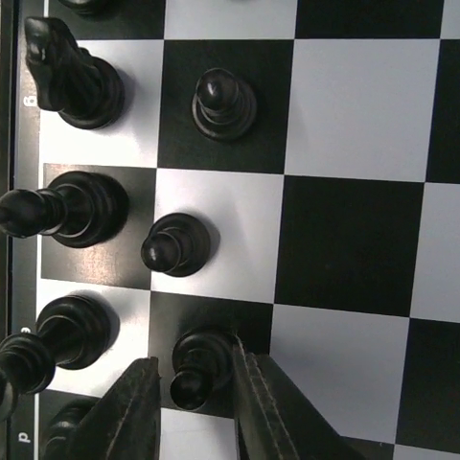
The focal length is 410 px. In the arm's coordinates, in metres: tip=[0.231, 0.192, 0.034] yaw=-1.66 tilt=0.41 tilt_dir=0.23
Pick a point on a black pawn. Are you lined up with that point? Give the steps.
Black pawn: pixel (223, 101)
Going straight down, the gripper lands at: (204, 380)
Error right in the picture ≈ 0.006 m
Error up in the picture ≈ 0.061 m
Picture right, in the arm's axes = (cos(yaw), sin(yaw)) = (cos(-1.66), sin(-1.66)) = (-0.089, -0.996)
Picture up, in the arm's axes = (-sin(yaw), cos(yaw)) = (0.996, -0.089)
Move = error right * picture right + error up * picture up = 0.006 * (-0.089, -0.996) + 0.061 * (0.996, -0.089) = (0.060, -0.011) m
Goal = tip + move = (0.231, 0.192) + (0.060, -0.011) = (0.291, 0.181) m
Distance to move = sqrt(0.060^2 + (-0.011)^2) = 0.061 m
Lined up (within 0.02 m)? 0.061 >= 0.02, so no
